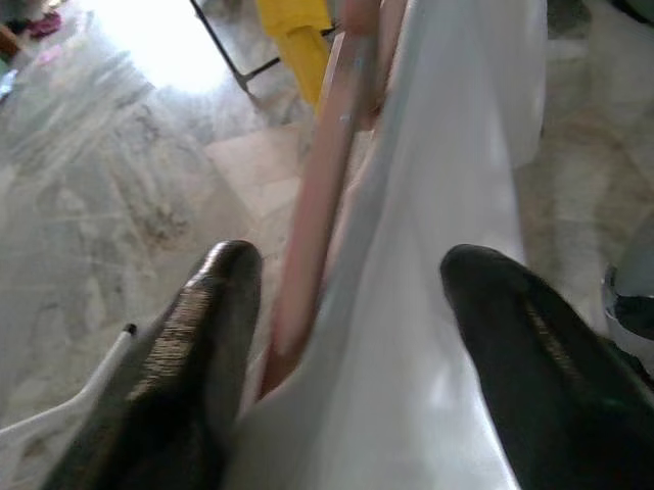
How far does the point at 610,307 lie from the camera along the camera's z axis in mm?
472

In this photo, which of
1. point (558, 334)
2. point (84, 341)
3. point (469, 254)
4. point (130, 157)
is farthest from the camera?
point (130, 157)

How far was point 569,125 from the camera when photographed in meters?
0.933

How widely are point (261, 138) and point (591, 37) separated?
35.01 inches

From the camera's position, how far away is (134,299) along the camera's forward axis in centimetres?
111.6

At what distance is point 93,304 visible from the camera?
1.164m

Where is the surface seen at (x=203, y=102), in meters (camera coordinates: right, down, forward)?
(-0.440, -0.487, 1.442)

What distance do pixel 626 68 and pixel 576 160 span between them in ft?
0.816

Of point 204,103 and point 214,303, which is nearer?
point 214,303

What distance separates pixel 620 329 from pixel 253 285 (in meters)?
0.510

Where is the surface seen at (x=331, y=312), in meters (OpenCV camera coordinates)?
(0.000, 0.016, 0.093)

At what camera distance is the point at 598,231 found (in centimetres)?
86.0

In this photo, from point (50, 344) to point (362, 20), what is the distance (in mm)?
1345

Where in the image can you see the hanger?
[321, 195]

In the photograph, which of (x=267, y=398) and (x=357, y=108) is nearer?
(x=267, y=398)

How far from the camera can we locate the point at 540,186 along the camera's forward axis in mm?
920

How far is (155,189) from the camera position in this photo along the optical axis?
130.1cm

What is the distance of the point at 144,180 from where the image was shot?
52.96 inches
